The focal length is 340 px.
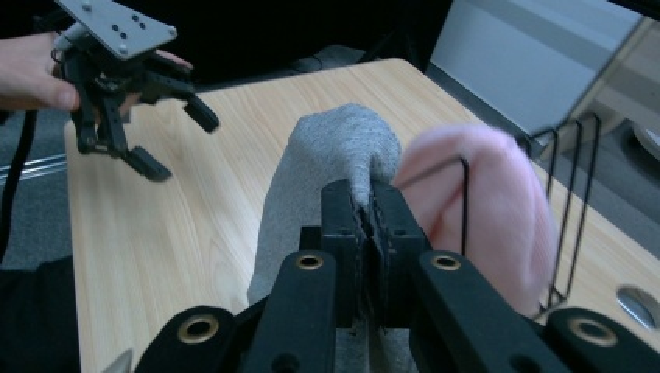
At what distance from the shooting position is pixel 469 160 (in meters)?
0.221

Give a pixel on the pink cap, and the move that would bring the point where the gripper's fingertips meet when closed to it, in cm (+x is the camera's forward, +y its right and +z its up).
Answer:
(491, 210), offset (10.8, 9.7, -0.9)

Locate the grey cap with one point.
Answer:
[335,159]

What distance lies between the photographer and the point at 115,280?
324 mm

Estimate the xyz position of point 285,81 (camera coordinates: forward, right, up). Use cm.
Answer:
(59.2, -7.7, 18.4)

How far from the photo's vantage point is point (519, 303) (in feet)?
0.736

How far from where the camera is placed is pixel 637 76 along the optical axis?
110.9 centimetres

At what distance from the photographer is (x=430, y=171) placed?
25.5 cm

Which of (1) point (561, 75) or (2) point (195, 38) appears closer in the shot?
(1) point (561, 75)

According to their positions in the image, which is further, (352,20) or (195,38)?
(352,20)

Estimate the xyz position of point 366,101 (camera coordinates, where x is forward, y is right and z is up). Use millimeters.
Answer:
(575, 63, 144)

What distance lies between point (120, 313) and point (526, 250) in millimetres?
335

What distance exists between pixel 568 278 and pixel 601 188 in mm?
1308

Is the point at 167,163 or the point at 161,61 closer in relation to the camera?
the point at 161,61

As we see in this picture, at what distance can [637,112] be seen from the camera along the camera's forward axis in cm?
113.7

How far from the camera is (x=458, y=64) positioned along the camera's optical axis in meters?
1.648

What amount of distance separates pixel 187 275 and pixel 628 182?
1770mm

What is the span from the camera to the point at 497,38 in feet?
4.721

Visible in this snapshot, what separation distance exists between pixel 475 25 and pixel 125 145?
5.311 feet
